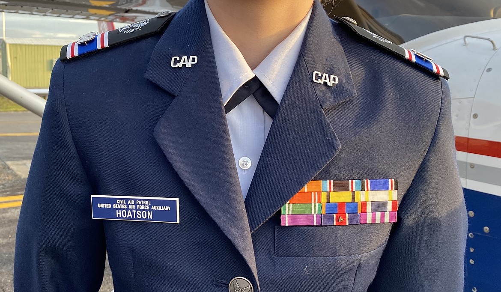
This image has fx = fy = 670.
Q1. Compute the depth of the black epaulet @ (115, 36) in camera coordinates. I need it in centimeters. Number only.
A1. 64.9

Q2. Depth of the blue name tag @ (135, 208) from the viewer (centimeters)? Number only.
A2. 59.0

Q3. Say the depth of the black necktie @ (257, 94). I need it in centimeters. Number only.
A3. 59.7

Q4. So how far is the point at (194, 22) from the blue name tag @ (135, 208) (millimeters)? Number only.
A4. 178

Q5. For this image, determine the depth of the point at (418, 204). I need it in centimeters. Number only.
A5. 61.0

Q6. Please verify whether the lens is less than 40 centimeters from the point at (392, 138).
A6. No

